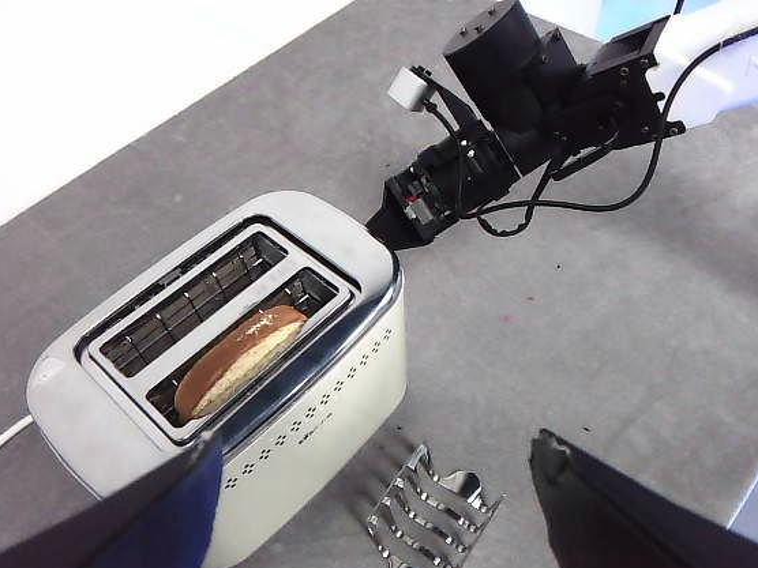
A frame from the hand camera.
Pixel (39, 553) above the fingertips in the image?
No.
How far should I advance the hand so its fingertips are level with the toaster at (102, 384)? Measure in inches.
9.4 in.
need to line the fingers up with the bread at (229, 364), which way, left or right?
Left.
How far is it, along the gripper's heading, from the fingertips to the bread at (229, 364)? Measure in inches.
Close to 9.7 in.
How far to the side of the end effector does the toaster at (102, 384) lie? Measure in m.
For the toaster at (102, 384): 0.174 m to the left.
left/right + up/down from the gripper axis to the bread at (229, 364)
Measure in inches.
In the gripper's frame, pointing the fingers straight at the bread at (229, 364) calls for a shift of 3.7 in to the left and 3.5 in down.
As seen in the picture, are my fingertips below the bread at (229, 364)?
Yes.
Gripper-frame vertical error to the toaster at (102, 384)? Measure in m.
The gripper's vertical error to the toaster at (102, 384), expressed in its own frame, is 0.099 m down.
